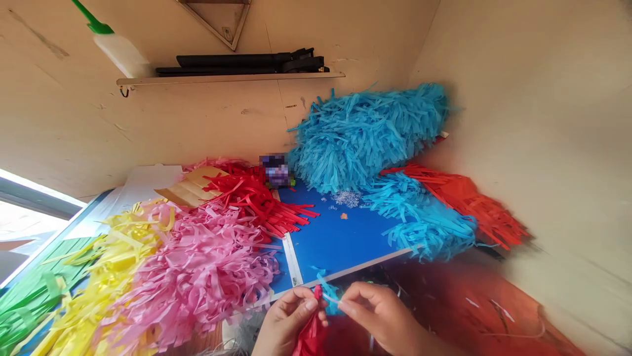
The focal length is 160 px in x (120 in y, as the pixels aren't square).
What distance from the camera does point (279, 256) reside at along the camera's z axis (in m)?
0.377

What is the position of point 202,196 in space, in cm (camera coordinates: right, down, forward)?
(-38.1, 8.0, 50.7)

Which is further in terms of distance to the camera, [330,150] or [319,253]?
[330,150]

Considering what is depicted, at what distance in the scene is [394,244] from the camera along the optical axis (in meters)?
0.393

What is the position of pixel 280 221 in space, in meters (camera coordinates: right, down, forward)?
(-0.112, 0.163, 0.443)

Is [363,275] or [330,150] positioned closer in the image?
[363,275]

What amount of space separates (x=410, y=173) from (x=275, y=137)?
55.6cm

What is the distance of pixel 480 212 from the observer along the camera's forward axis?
441 millimetres

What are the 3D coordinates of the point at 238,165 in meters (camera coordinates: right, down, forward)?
(-0.329, -0.068, 0.632)

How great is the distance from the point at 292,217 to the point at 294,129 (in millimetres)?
440

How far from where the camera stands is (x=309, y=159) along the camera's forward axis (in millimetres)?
574

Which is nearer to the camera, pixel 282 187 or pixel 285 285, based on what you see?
pixel 285 285

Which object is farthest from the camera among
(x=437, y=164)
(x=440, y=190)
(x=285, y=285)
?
(x=437, y=164)

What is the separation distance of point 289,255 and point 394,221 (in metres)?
0.304

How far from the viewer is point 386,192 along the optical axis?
1.740 ft

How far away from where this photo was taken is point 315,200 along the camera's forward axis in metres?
0.521

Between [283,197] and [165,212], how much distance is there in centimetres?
30.7

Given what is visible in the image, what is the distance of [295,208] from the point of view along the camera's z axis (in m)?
0.493

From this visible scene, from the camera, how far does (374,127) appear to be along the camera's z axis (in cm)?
47.0

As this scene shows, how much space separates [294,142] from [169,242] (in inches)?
21.54

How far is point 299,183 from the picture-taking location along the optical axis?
596 millimetres

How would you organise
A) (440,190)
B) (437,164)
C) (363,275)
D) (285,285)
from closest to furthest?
(285,285) < (363,275) < (440,190) < (437,164)

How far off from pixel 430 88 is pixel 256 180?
2.171ft
